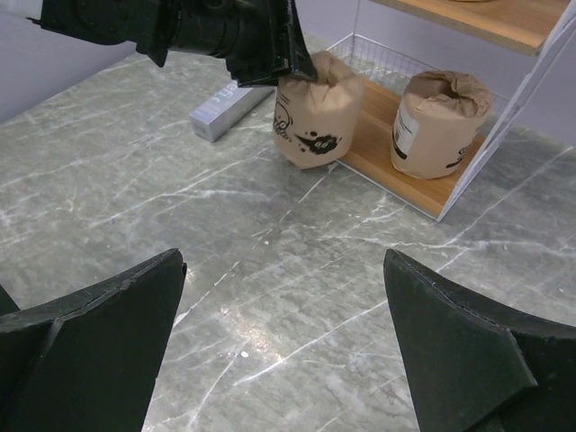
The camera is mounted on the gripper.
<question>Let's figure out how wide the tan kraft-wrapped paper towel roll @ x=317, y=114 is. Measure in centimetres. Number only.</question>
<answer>11.3</answer>
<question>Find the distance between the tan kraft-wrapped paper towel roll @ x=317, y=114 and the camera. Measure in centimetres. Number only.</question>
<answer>43.8</answer>
